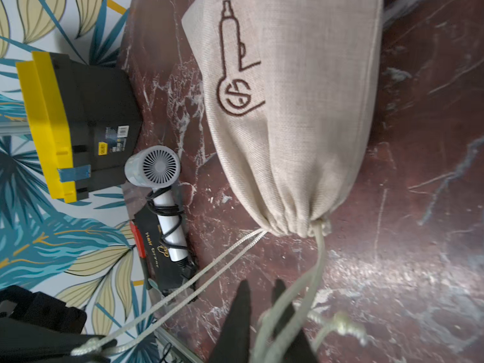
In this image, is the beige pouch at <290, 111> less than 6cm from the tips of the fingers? no
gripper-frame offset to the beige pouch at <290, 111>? right by 1.4cm, up by 6.3cm, forward by 4.4cm
